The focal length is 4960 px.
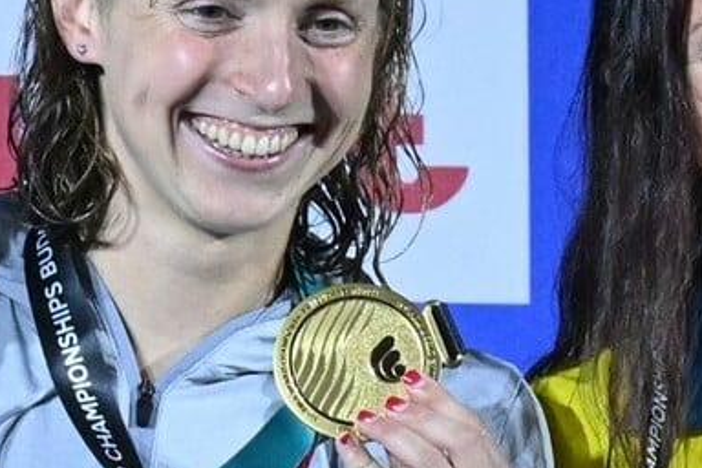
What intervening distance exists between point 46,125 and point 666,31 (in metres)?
0.73

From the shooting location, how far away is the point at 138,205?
18.1 feet

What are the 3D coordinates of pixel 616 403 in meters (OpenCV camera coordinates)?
(0.29, 0.18, 5.42)

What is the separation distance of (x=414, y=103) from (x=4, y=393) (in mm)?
739

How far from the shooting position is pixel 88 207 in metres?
5.54

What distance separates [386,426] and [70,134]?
2.60 feet

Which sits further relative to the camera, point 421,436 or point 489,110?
point 489,110

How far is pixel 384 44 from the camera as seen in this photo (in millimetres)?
5525

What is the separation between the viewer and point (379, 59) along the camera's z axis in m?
5.53

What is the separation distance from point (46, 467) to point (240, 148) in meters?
0.40

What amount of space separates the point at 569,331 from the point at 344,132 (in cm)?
43

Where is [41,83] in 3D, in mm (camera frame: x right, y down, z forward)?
(-349, -170, 5578)

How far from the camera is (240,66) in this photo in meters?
5.31

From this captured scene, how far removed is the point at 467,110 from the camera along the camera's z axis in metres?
6.04

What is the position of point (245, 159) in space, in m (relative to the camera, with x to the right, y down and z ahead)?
(-0.11, -0.08, 5.35)

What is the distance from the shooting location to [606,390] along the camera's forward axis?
5498 millimetres

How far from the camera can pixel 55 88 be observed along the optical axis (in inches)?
219

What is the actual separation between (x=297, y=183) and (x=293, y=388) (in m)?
0.38

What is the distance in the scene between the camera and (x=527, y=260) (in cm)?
606

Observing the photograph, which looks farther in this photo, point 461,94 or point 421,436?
point 461,94
